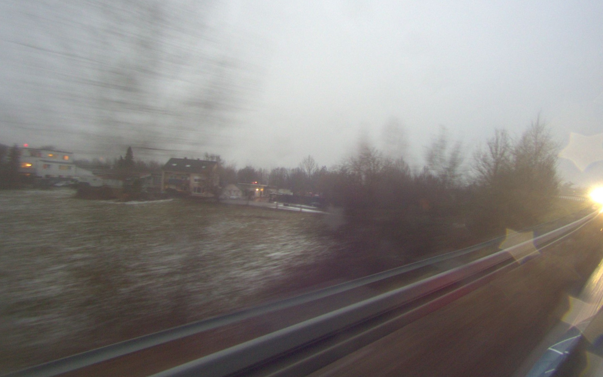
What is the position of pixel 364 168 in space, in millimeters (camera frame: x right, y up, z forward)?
(3255, 983, 17278)

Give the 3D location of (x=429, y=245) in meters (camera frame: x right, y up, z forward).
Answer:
(3.96, -1.68, 10.40)

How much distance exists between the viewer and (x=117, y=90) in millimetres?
5006

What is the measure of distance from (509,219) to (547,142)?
7.97 m

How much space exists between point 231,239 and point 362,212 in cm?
2300

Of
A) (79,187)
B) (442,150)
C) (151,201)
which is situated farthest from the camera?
(442,150)

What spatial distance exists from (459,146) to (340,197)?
478 inches

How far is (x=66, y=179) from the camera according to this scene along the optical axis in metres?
6.73

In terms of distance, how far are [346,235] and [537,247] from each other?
493 cm

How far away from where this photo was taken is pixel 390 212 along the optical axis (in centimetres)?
988

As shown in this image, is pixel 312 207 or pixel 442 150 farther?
pixel 442 150

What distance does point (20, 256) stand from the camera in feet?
20.1

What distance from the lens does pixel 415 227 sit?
9348 millimetres

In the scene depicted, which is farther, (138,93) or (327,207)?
(327,207)

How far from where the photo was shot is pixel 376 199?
10.4 meters

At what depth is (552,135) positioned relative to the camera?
28.6 meters

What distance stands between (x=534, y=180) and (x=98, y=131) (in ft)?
87.3

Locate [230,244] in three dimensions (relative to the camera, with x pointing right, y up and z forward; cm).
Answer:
(-619, -467, 2894)

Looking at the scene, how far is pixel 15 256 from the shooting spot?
6.18 m

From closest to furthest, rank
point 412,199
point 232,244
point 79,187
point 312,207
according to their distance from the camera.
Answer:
point 79,187
point 412,199
point 312,207
point 232,244

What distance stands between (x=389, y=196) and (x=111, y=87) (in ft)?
27.8

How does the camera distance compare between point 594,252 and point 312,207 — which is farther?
point 312,207

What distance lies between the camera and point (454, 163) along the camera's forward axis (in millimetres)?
19972
